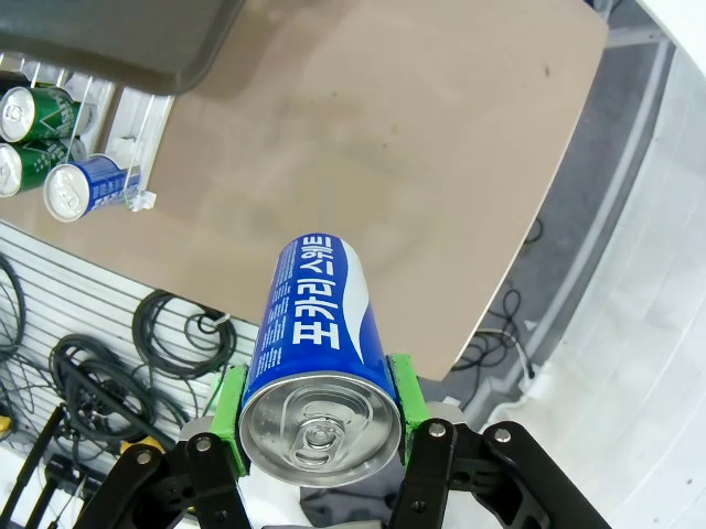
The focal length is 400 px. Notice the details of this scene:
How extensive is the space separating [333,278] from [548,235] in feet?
5.399

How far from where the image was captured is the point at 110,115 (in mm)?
377

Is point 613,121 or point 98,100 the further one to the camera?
point 613,121

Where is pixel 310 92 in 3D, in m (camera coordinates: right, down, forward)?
(-0.047, -0.205, 0.415)

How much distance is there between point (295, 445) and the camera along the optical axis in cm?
11.2

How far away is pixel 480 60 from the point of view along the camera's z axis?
16.75 inches

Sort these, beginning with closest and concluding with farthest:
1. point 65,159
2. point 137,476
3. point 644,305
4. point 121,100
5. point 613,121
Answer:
point 137,476 < point 65,159 < point 121,100 < point 644,305 < point 613,121

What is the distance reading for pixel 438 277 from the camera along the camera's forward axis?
517mm

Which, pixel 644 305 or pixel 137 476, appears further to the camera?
pixel 644 305

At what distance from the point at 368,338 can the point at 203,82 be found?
393mm

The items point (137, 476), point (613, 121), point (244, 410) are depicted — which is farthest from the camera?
point (613, 121)

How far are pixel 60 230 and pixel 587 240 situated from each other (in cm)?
186.2

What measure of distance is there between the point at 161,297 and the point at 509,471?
2.073ft

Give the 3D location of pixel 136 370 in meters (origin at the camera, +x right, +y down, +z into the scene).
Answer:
(-0.398, 0.177, 0.648)

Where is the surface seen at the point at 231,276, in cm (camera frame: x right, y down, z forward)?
(-14.8, 0.1, 47.4)

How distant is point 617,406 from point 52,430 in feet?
5.524

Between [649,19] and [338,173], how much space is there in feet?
6.563

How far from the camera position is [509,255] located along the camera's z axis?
0.522 metres

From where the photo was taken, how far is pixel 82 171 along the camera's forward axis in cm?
27.8

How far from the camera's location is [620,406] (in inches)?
46.72

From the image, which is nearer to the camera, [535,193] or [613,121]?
[535,193]

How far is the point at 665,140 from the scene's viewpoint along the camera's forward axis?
4.333 ft

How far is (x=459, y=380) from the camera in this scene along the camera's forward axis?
5.662 feet
